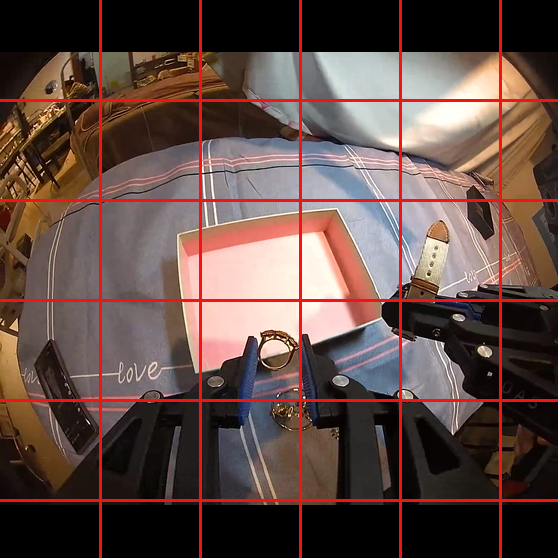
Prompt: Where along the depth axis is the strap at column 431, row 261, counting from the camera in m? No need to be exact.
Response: 0.10 m.

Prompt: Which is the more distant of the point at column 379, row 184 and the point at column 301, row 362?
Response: The point at column 379, row 184.

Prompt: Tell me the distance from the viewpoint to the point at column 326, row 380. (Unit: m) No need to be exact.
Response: 0.08 m.

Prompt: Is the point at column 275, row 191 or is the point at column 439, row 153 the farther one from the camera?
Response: The point at column 439, row 153.

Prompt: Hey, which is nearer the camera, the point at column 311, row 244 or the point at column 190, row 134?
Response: The point at column 311, row 244.

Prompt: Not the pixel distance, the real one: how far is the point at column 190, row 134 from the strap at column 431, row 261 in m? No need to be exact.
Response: 1.07 m.

